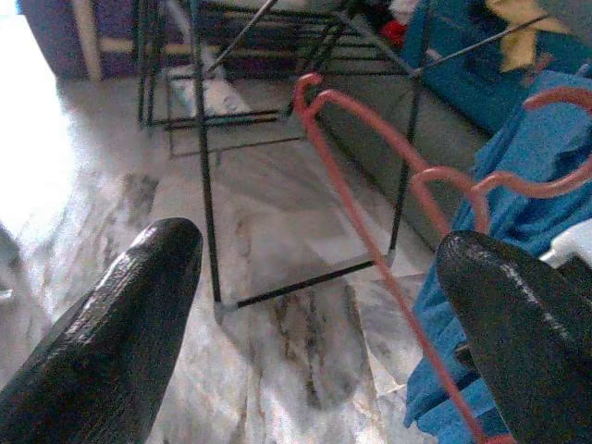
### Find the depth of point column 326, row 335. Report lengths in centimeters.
approximately 92.6 cm

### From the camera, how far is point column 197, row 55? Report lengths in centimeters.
approximately 63.5 cm

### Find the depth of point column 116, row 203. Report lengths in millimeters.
approximately 1029 mm

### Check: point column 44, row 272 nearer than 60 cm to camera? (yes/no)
no

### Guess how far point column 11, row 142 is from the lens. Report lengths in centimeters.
approximately 107.9 cm

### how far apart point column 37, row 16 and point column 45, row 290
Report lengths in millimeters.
approximately 895 mm

